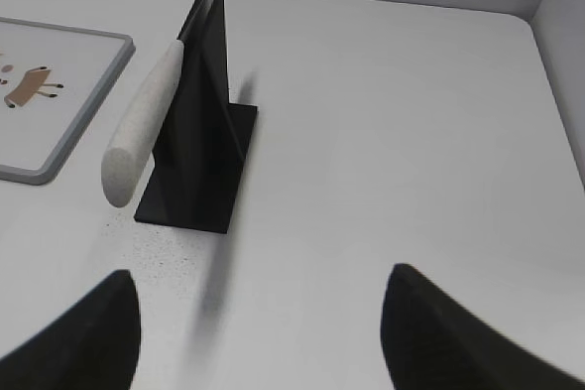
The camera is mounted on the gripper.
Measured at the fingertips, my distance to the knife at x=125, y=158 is 15.4 cm.
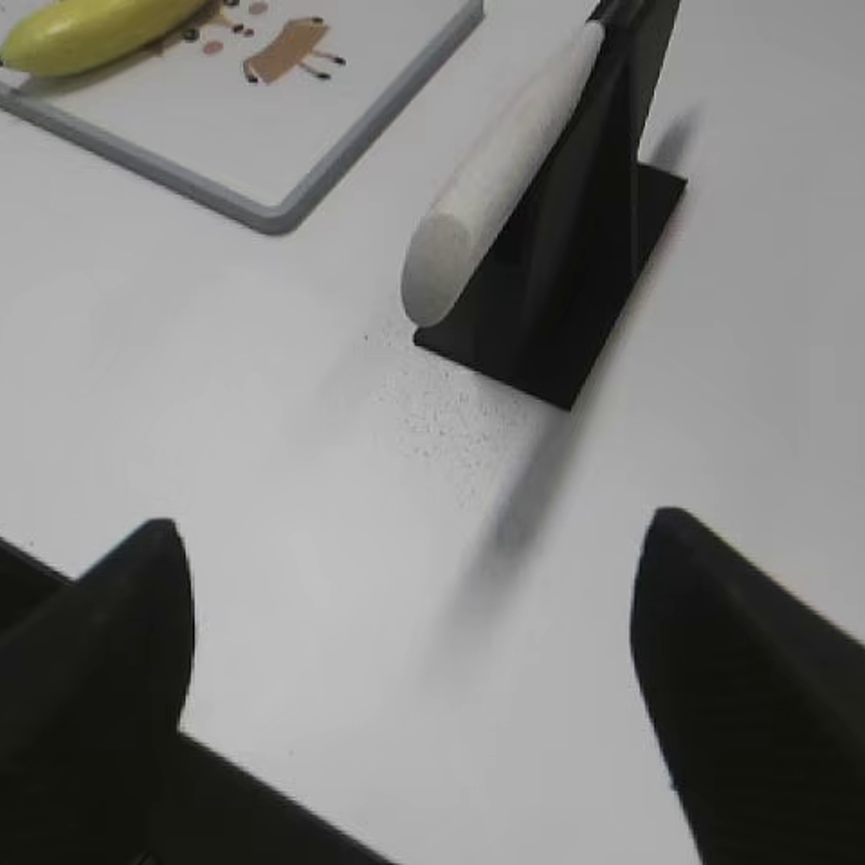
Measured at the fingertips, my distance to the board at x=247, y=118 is 40.4 cm.
